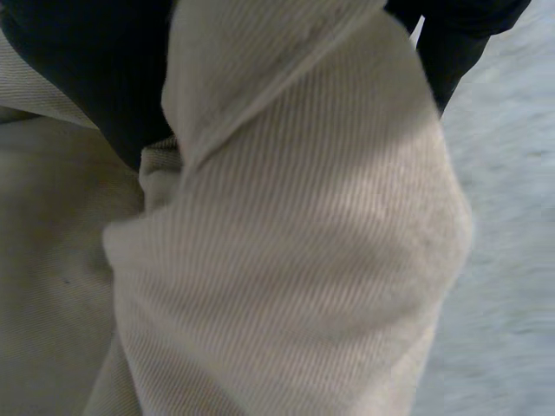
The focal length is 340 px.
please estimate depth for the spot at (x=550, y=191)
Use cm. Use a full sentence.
In camera coordinates, the spot at (x=550, y=191) has a depth of 47.3 cm.
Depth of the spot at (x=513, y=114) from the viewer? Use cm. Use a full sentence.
The camera is separated from the spot at (x=513, y=114) by 51.7 cm.
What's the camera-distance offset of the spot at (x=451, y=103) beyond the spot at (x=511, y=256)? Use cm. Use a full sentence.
Taking the spot at (x=511, y=256) as the reference, the spot at (x=451, y=103) is farther away by 8.6 cm.
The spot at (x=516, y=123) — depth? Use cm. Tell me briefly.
The spot at (x=516, y=123) is at a depth of 51.2 cm.
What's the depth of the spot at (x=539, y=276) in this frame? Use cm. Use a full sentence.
By my estimate, the spot at (x=539, y=276) is 44.6 cm from the camera.
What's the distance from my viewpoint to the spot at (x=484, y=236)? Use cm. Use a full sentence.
Seen from the camera, the spot at (x=484, y=236) lies at a depth of 47.6 cm.
